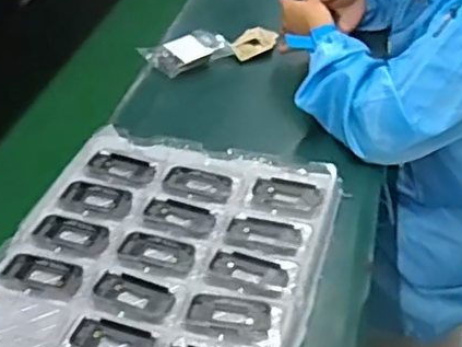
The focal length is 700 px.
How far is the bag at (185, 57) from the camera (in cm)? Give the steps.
Opposite edges: (149, 65), (227, 40)
Actual size ≈ 12.0 cm
Apparent size = √((227 − 149)² + (65 − 40)²) = 82 px
Distance from the camera = focal length × actual size / apparent size = 700 × 12.0 / 82 = 102.4 cm
